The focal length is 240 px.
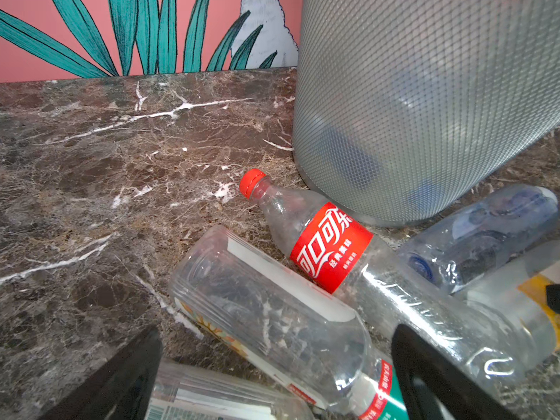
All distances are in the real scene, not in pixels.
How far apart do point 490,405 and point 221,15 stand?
48.5 centimetres

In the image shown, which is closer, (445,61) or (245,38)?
(445,61)

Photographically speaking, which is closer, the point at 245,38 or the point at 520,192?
the point at 520,192

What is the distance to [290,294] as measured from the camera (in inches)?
6.40

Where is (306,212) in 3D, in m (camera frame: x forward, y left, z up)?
(0.200, -0.021, -0.001)

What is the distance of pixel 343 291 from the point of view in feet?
0.604

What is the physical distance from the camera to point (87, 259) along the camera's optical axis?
0.735 feet

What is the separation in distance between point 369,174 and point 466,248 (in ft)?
0.322

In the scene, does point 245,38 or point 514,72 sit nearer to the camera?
point 514,72

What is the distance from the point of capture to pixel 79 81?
35.9 centimetres

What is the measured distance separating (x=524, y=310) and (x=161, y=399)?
9.68 inches

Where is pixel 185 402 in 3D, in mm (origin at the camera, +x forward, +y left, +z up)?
(131, 52, -99)

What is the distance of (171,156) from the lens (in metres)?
0.296

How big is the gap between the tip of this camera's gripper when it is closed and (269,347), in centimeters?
6.1

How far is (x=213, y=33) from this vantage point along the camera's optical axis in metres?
0.389

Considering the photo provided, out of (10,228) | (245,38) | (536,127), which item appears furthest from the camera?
(245,38)

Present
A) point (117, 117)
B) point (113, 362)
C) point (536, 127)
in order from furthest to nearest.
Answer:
point (117, 117) → point (536, 127) → point (113, 362)

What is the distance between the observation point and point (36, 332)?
0.192m

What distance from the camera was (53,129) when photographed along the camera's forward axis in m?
0.305

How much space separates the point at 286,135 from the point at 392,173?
0.169 metres

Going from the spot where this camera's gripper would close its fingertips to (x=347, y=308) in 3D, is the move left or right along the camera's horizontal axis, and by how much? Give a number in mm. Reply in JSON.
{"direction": "right", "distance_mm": 50}

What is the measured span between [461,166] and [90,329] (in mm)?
328

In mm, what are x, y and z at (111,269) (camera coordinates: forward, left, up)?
(222, 160, -53)

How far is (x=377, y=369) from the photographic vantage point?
155mm

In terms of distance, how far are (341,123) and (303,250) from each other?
0.105m

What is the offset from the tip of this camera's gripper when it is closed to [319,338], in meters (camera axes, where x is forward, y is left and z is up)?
(0.057, -0.028, -0.028)

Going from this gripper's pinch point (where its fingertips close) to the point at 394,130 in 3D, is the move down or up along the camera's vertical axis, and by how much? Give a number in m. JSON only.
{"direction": "up", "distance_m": 0.103}
